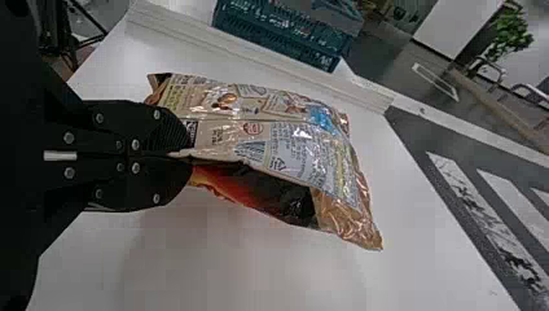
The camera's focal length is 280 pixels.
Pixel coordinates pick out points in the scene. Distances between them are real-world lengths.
| the spot at x=459, y=249 → the spot at x=430, y=244 length | 0.06m. |
| excess range of the spot at x=515, y=240 relative to the spot at x=356, y=138 | 1.64m. |
| nearer to lens (the spot at x=368, y=61 / the spot at x=430, y=244) | The spot at x=430, y=244. |
| the spot at x=459, y=249 depth value | 0.41m. |
| sensor-to-spot at x=526, y=188 distance | 3.22m. |
| the spot at x=530, y=187 range from camera | 3.31m. |
